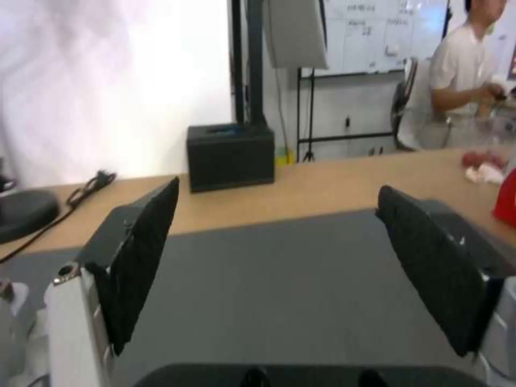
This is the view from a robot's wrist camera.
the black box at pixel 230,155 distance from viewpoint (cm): 58.3
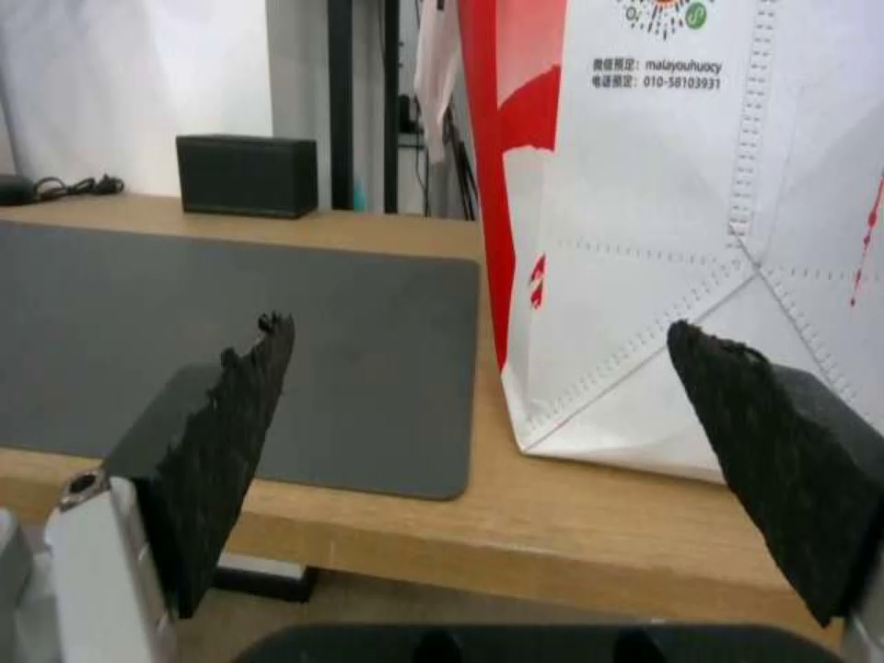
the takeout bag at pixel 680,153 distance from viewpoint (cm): 21.8
